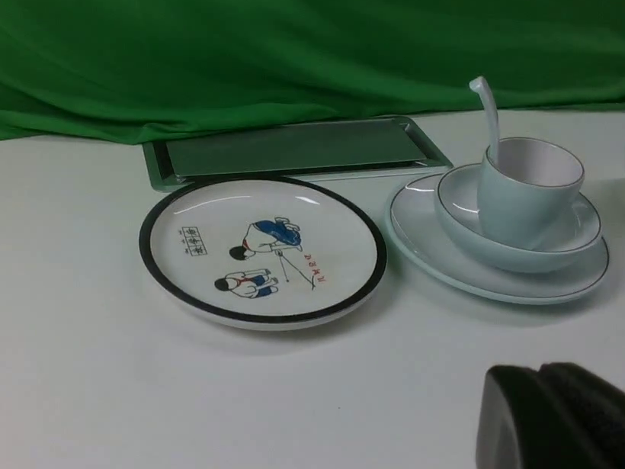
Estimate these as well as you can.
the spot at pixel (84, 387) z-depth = 0.42 m
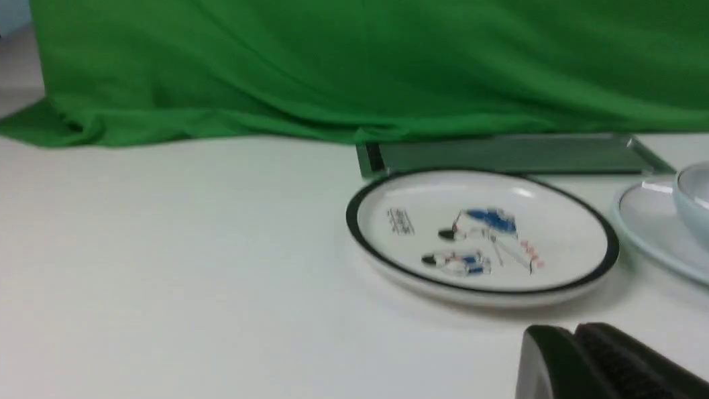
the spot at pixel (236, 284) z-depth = 0.39 m
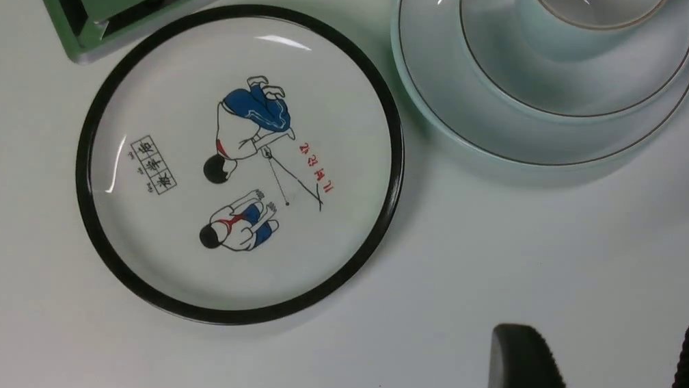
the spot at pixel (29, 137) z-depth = 0.40 m
